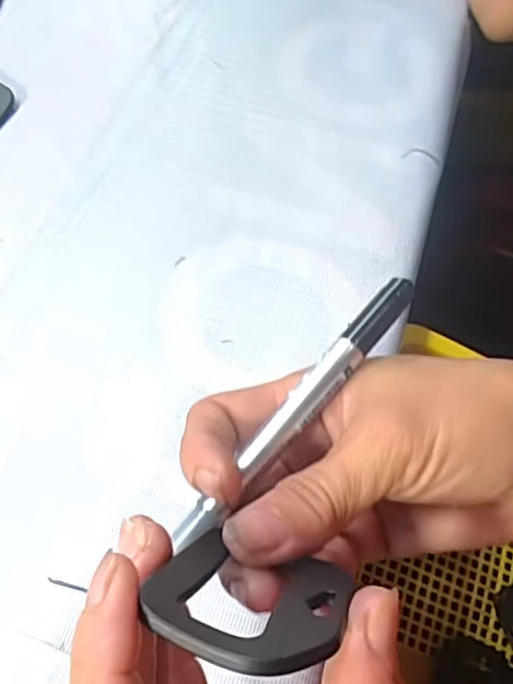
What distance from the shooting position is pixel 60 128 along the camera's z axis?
1.124 feet

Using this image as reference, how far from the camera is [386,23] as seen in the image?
0.41m

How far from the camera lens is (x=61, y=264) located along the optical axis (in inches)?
11.48

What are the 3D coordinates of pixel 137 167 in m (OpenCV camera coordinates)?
(-0.061, -0.087, 0.329)

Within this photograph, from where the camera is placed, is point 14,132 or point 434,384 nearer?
point 434,384

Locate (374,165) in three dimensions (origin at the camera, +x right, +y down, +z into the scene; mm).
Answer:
(59, -88, 345)

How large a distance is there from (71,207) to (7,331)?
76 millimetres

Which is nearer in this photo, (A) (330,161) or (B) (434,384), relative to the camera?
(B) (434,384)

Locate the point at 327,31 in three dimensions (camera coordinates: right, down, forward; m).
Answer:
(0.039, -0.178, 0.400)

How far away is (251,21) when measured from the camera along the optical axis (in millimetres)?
401

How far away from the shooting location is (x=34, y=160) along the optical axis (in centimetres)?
32.8

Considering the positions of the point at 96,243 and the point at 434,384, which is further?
the point at 96,243

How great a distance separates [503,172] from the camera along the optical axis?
67.2 cm

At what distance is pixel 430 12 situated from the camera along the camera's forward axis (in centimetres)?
41.8

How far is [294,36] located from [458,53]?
0.316ft

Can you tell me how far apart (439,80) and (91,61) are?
0.642 ft

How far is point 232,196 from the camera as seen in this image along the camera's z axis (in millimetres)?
327

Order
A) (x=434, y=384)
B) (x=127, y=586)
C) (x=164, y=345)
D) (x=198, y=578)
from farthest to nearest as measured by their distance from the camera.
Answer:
(x=164, y=345), (x=434, y=384), (x=198, y=578), (x=127, y=586)

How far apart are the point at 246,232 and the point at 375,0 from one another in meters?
0.20

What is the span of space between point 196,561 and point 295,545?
0.03m

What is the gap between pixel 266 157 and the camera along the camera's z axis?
0.34 meters

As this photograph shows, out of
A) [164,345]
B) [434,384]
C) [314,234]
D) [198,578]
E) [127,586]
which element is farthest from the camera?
[314,234]

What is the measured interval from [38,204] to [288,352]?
0.14m
